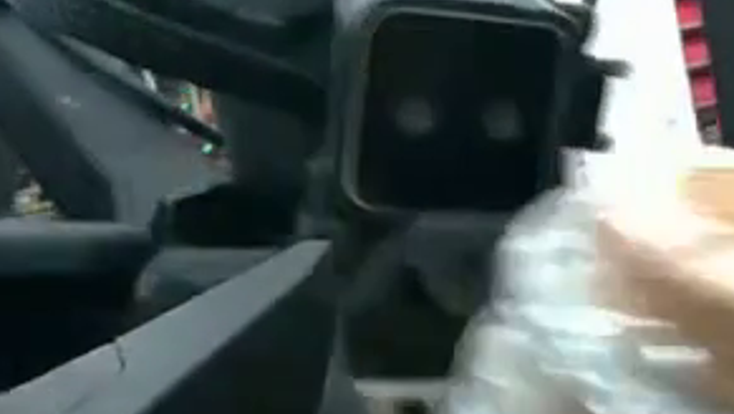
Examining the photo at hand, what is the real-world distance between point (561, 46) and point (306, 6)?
3.09 inches

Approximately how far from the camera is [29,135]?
0.314 m

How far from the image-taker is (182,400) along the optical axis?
73 millimetres

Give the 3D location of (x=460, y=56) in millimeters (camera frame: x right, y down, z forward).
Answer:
(19, -30, 162)

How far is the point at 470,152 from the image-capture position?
170mm

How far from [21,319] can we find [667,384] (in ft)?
0.365

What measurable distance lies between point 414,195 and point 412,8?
38 mm

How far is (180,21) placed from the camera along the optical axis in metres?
0.217

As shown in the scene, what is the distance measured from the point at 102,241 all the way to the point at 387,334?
0.052 m

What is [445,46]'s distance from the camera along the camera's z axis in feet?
0.528

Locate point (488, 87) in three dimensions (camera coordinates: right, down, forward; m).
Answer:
(0.025, -0.024, 0.165)

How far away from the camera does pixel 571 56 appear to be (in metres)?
0.166

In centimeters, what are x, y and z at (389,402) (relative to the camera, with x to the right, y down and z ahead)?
(0.5, 3.5, 15.4)

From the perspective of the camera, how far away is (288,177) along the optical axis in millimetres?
218

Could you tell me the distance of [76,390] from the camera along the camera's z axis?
73mm

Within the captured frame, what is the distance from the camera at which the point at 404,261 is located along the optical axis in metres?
0.163

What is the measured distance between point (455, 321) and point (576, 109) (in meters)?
0.052
